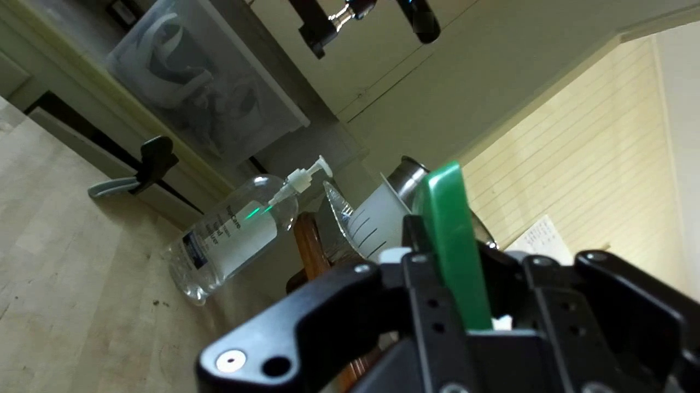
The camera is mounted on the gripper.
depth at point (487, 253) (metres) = 0.131
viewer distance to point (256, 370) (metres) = 0.083
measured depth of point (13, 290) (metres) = 0.344
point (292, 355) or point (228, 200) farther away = point (228, 200)
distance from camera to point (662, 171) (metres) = 2.561
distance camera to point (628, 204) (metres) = 2.634
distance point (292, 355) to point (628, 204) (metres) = 3.128
